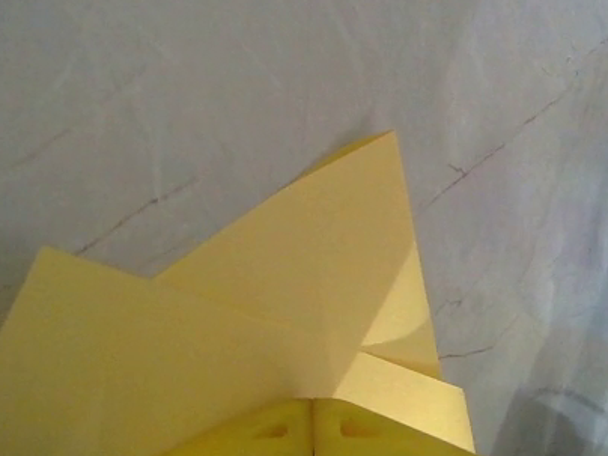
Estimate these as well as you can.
From pixel (62, 158), how far is pixel (47, 401) (centimeters)? Tell me briefly.
roughly 2.6 cm

Q: distance between pixel (539, 307) and pixel (498, 190) (centimeters)? Tell me briefly.
5.2 cm or so.

Give an estimate of the distance between pixel (393, 325) and pixel (139, 112). Measure in centimeters. Tell me briefly.
Approximately 6.4 cm.

From this vantage point, how far off is pixel (47, 401) (centimeters)? Tell me briefly.
Close to 6.3 cm.

From where this photo was taken, how far away is pixel (393, 325) (centimeters)? Tell me briefly.
I'd say 11.0 cm.

What is the distance between the camera and pixel (175, 208) (centimeters)? Tell me briefly.
It's 7.2 cm away.

